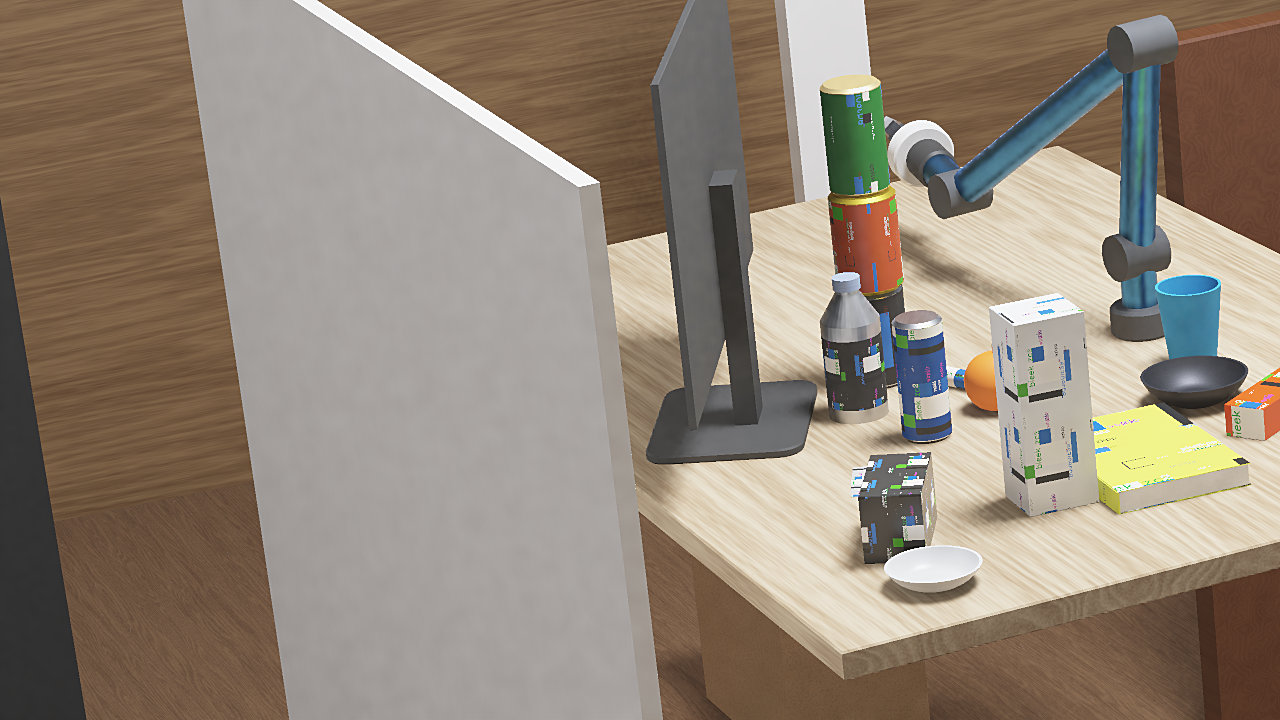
| object width the box at pixel 1044,404 | 0.3 ft. |
| length estimate for the can at pixel 855,136 | 0.4 ft. |
| the box at pixel 1044,404 length estimate | 0.7 ft. |
| breadth of the can at pixel 855,136 | 0.2 ft. |
| range to the can at pixel 855,136 | 15.1 ft. |
